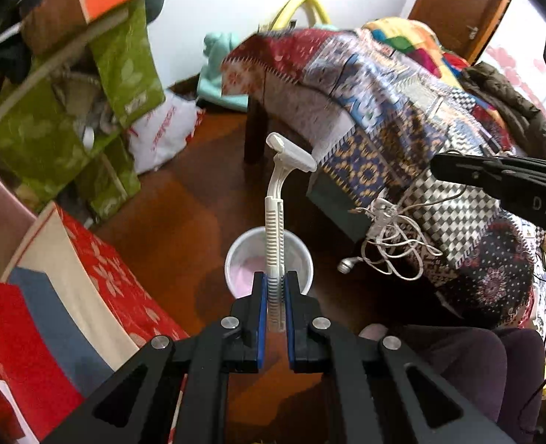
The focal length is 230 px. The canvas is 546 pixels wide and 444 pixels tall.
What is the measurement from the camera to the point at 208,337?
0.222 ft

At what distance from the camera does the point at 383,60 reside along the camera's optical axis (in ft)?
1.288

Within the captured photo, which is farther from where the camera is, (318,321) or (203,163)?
(203,163)

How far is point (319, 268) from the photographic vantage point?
667 millimetres

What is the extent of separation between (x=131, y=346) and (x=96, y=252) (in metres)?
0.250

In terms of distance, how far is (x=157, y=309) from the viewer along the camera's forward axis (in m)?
0.496

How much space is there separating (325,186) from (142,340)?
61.5cm

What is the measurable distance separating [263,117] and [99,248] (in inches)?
21.35

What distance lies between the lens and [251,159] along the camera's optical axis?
76.1 cm

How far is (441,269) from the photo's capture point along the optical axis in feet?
1.176

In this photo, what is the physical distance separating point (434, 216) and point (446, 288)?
176 mm

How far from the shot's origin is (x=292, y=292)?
101 mm

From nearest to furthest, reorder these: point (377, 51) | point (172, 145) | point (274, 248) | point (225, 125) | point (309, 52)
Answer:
point (274, 248) → point (309, 52) → point (377, 51) → point (172, 145) → point (225, 125)

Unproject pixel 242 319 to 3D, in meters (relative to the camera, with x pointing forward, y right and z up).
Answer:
(0.080, -0.012, -0.037)

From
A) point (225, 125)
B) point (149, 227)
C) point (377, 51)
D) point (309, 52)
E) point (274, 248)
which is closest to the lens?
point (274, 248)

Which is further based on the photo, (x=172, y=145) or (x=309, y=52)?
(x=172, y=145)

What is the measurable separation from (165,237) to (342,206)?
0.549 metres

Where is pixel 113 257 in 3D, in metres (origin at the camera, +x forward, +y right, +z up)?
(0.471, -0.407, -0.089)

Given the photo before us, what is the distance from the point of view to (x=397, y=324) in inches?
24.29

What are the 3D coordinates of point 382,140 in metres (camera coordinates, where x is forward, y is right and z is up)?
(0.360, 0.197, 0.148)

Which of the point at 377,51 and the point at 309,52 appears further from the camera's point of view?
the point at 377,51

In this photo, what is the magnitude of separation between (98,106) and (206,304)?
56.5 centimetres

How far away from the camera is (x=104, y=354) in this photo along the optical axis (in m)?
0.226
